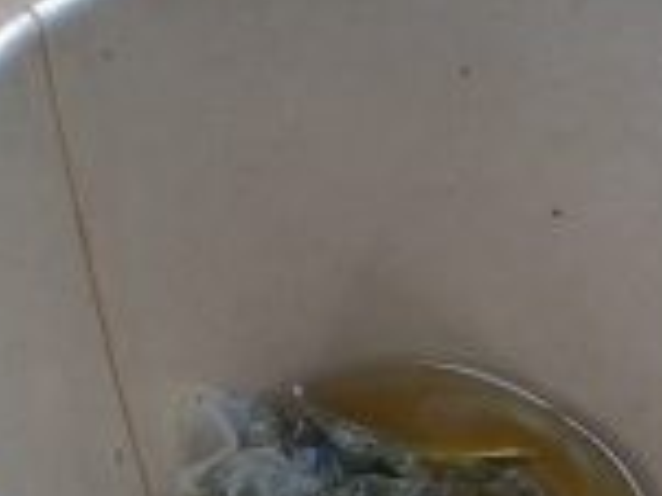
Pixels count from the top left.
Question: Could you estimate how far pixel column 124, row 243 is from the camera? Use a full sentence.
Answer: The camera sees pixel column 124, row 243 at a depth of 9.8 cm.

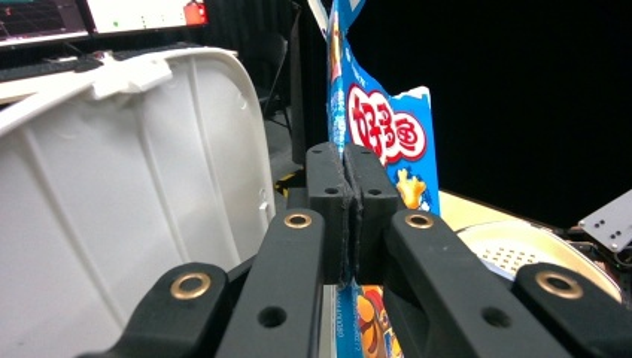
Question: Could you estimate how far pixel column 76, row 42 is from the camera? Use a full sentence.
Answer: The camera sees pixel column 76, row 42 at a depth of 166.3 cm.

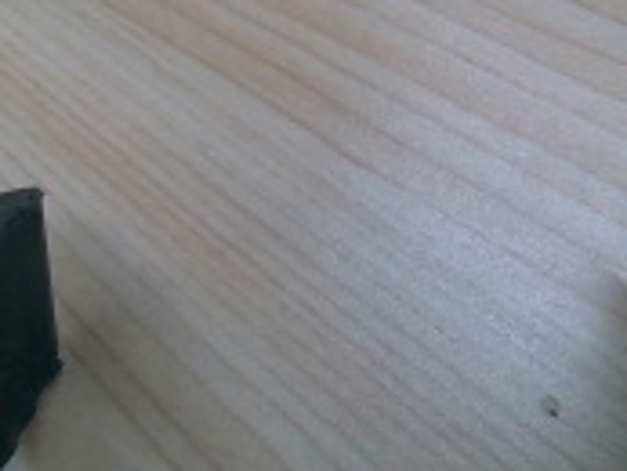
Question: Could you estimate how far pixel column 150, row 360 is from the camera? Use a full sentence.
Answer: The camera sees pixel column 150, row 360 at a depth of 10.2 cm.

